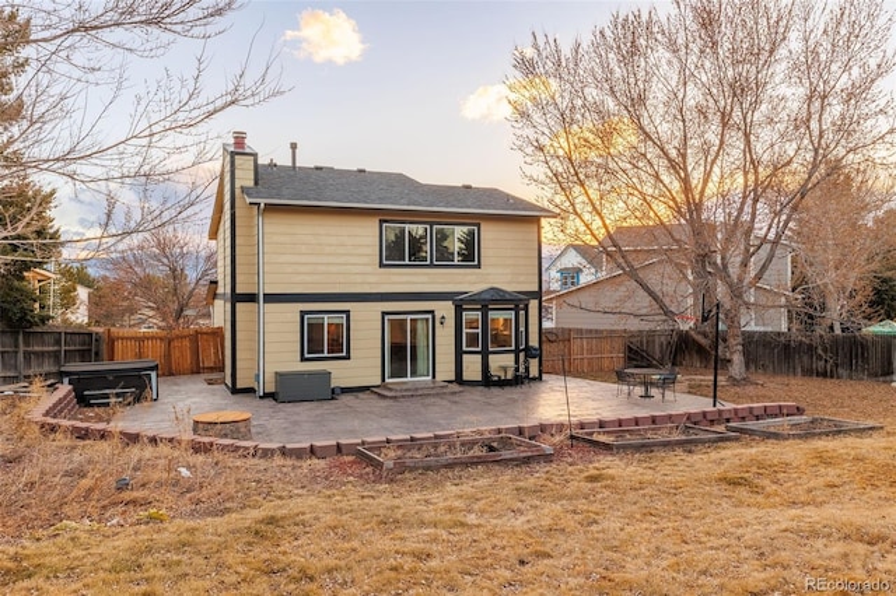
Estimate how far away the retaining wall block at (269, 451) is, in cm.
846.1
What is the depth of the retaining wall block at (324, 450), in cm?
865.6
